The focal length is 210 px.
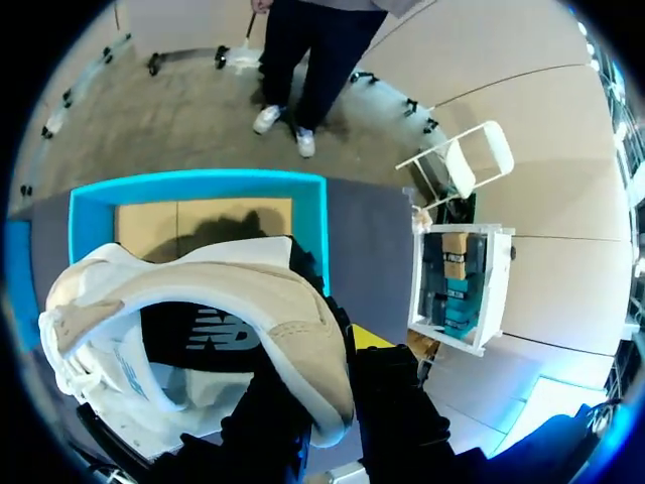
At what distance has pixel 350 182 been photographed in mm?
451

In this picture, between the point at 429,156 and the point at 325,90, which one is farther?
the point at 429,156

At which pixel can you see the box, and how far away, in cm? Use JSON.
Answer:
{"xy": [203, 180], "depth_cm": 20.9}

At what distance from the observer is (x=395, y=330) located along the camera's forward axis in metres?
0.532

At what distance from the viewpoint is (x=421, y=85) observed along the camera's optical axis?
1.266 metres

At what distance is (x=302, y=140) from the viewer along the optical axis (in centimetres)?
108.8

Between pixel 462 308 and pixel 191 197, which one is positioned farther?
pixel 462 308

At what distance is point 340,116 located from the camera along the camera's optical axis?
128.0 centimetres

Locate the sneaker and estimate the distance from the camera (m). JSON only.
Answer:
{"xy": [205, 299], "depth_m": 0.069}

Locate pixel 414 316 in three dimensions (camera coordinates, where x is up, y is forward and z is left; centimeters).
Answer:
(-52.8, 151.6, -60.7)

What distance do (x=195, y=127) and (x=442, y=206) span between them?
193.5 cm

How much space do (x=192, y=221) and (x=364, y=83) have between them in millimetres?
1777

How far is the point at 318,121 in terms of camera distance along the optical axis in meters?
0.935

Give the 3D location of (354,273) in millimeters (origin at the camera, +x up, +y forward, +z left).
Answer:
(-56, 462, -39)

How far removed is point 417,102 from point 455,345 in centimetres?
201.0

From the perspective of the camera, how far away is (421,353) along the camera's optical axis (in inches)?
55.63

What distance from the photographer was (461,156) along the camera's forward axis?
1279 mm

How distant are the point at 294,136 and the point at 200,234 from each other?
105.4 centimetres
